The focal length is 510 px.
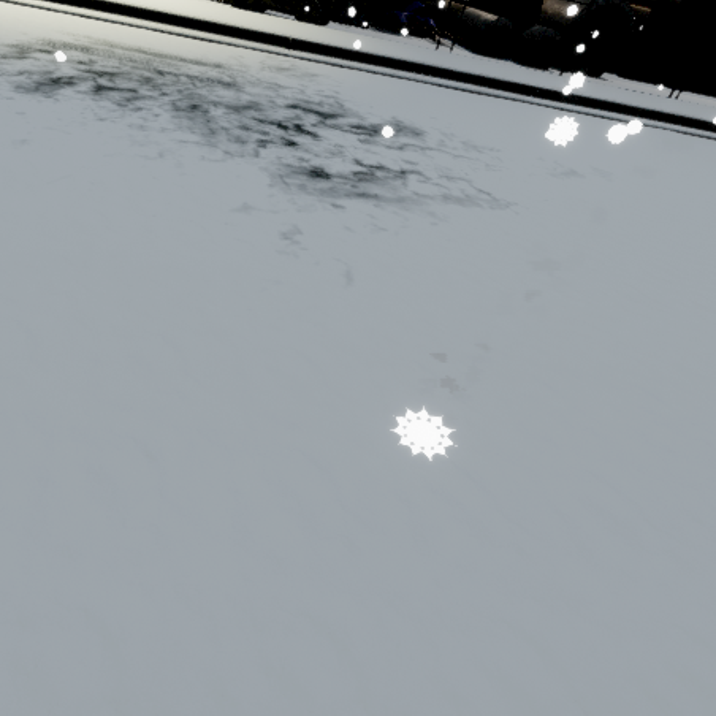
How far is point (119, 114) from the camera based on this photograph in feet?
15.4

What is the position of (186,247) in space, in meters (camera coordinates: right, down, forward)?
(-1.06, -0.67, 3.02)

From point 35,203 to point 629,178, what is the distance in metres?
6.98

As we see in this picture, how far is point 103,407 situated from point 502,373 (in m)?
1.96

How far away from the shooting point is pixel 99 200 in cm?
327

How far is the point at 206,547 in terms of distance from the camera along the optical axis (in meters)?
1.59

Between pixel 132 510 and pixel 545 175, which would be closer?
pixel 132 510

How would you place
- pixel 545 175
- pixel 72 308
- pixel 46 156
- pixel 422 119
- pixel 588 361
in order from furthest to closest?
1. pixel 422 119
2. pixel 545 175
3. pixel 46 156
4. pixel 588 361
5. pixel 72 308

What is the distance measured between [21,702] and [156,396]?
1.11 m

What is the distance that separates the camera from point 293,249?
3329 millimetres

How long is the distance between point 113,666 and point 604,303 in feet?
11.9

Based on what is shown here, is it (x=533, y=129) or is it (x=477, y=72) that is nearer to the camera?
(x=533, y=129)

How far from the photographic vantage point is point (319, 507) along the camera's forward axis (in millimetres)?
1809

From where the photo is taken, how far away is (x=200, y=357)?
7.51ft

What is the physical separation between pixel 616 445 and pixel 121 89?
230 inches

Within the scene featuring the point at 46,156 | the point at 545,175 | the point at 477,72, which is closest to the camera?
the point at 46,156

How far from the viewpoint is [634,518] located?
217 cm

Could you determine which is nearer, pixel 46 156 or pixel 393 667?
pixel 393 667

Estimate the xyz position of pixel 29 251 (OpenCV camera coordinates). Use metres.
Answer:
(-1.81, -0.59, 2.61)

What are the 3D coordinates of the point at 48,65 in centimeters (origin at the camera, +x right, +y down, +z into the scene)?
(-357, -336, 552)

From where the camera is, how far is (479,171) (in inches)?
227

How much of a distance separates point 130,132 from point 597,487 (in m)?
4.51

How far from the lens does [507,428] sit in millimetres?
2427
